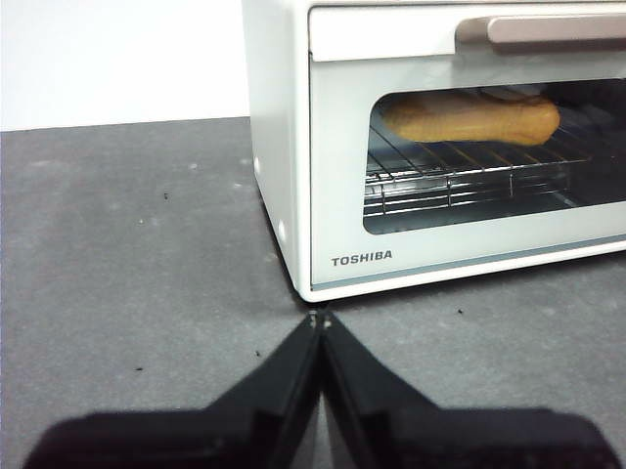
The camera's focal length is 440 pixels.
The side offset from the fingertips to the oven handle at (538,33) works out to 10.7cm right.
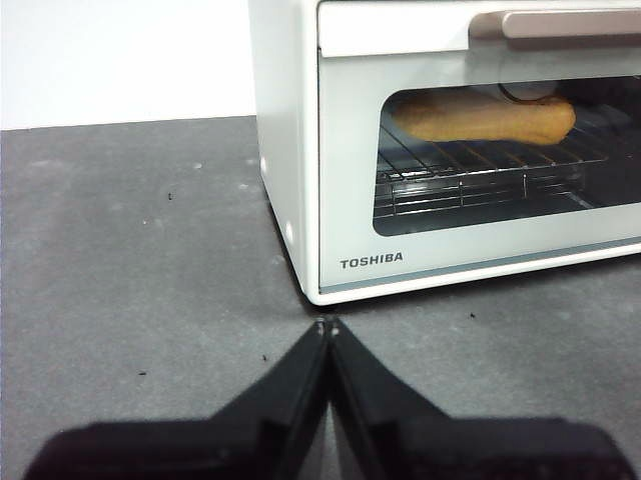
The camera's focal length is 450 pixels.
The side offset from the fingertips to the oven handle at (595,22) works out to 12.9cm right.
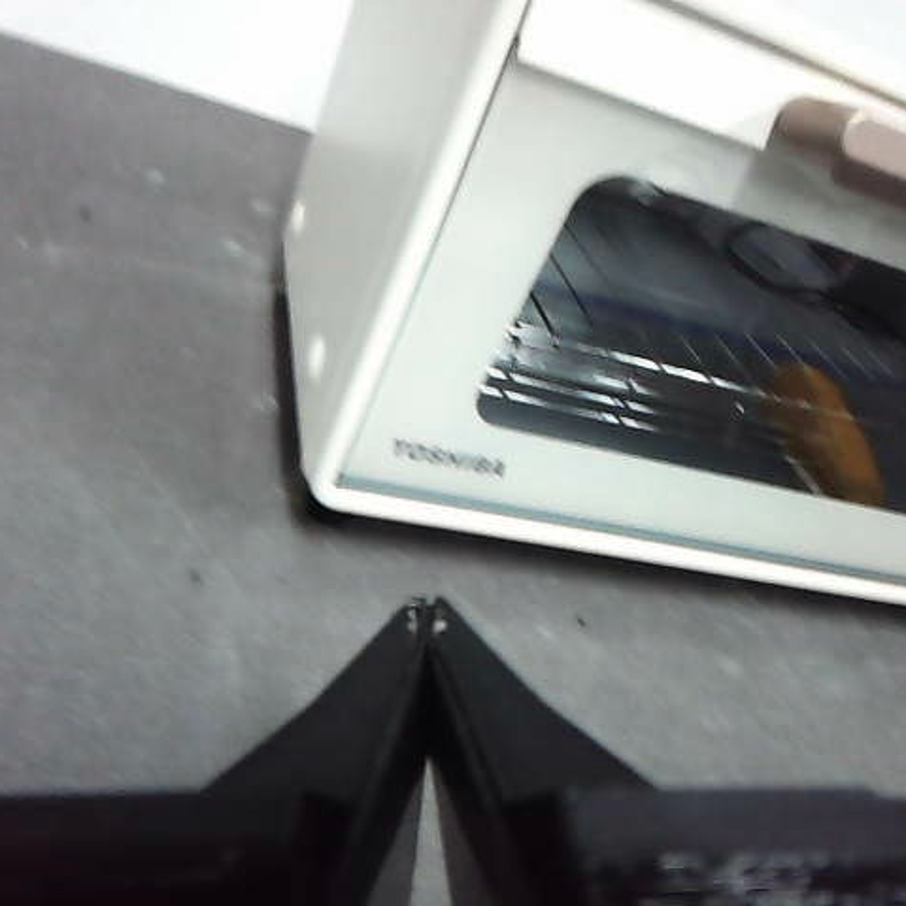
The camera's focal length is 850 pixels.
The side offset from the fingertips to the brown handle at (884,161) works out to 11.8cm right.
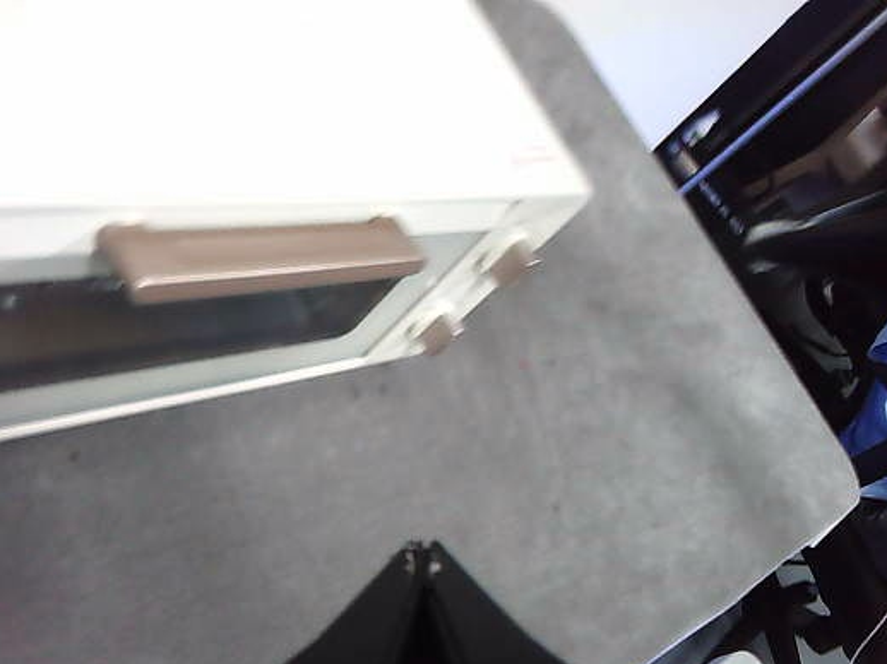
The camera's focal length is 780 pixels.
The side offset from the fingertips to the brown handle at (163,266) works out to 8.5cm left.
